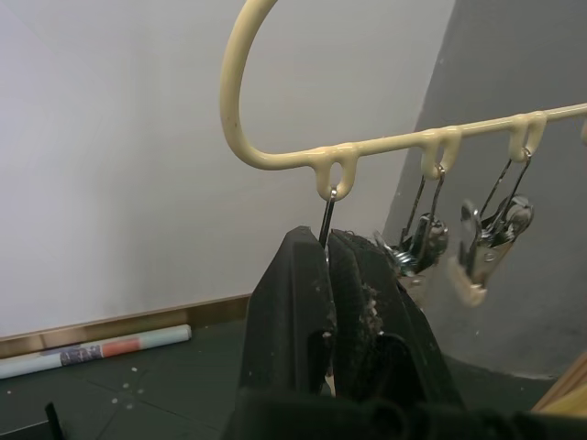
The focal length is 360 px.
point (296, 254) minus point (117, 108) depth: -0.478 m
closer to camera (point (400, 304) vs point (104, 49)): Point (400, 304)
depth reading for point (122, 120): 0.568 m
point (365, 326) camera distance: 0.066 m
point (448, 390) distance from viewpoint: 0.060 m
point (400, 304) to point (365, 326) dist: 0.009 m
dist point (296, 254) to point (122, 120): 0.584 m
